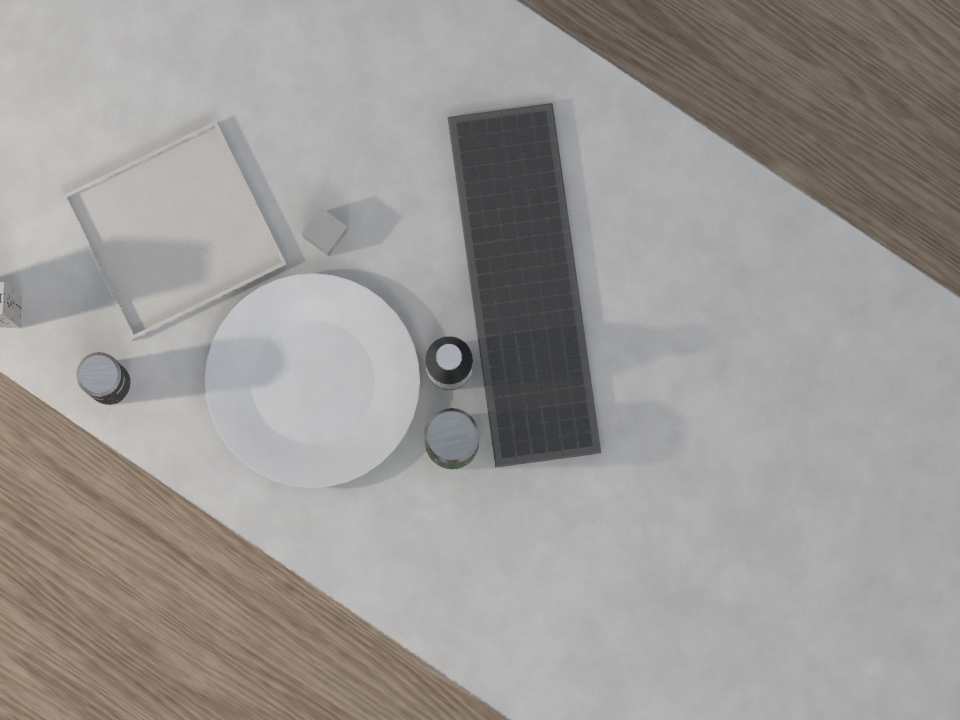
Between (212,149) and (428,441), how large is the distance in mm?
469

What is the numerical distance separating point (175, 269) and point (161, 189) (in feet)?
0.329

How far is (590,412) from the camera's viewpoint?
451.8 cm

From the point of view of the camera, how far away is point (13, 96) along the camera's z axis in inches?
179.75

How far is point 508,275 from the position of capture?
4533 millimetres

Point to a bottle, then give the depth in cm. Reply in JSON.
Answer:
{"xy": [449, 363], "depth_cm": 439.4}

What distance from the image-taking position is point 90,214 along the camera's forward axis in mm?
4550

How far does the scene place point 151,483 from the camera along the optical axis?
523.3 centimetres

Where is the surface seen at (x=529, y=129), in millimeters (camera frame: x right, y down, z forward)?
(61, -282, 4547)

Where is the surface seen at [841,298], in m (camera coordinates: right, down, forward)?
(0.442, -0.075, 4.546)

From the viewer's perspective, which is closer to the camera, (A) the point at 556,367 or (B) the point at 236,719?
(A) the point at 556,367

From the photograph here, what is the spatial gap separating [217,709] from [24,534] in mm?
367

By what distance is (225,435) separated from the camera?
177.40 inches

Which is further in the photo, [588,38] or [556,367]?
[588,38]

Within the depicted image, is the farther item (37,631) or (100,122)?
(37,631)

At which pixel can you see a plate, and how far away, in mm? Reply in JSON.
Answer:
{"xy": [312, 380], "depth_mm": 4531}

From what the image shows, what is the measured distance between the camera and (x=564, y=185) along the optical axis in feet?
14.953

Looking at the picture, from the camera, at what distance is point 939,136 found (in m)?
5.281

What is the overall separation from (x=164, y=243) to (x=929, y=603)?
103.1cm
